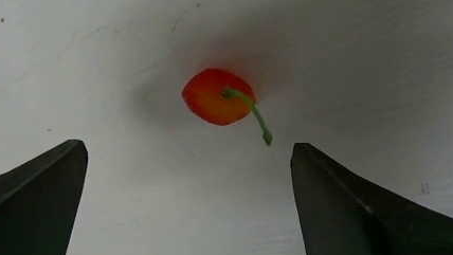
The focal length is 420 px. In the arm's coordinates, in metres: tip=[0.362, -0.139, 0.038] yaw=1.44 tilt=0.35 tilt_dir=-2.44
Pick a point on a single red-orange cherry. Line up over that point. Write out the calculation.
Single red-orange cherry: pixel (215, 96)
Going straight down, the gripper lands at: (205, 108)
Gap right in the picture ≈ 0.008 m
Gap up in the picture ≈ 0.017 m
Picture right, in the arm's axes = (cos(yaw), sin(yaw)) = (cos(1.44), sin(1.44)) = (0.130, 0.991)
Picture up, in the arm's axes = (-sin(yaw), cos(yaw)) = (-0.991, 0.130)
Move = gap right · picture right + gap up · picture up = 0.008 · (0.130, 0.991) + 0.017 · (-0.991, 0.130) = (-0.016, 0.010) m
New position = tip + move = (0.362, -0.139) + (-0.016, 0.010) = (0.346, -0.129) m
Distance to move = √((-0.016)² + 0.010²) = 0.019 m
Lined up before the move (within 0.02 m)? 0.019 < 0.02, so yes
